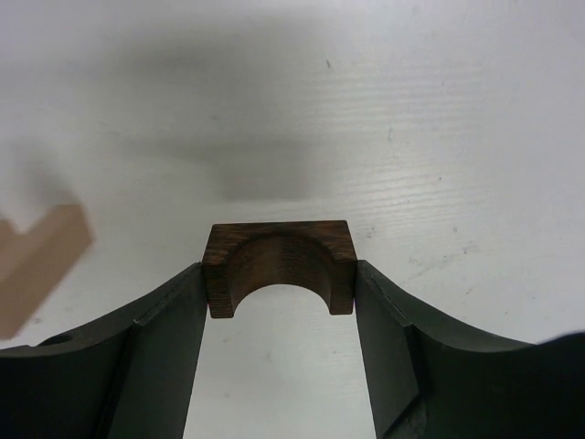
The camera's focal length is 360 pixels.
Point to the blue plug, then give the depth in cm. I can't spot any blue plug.
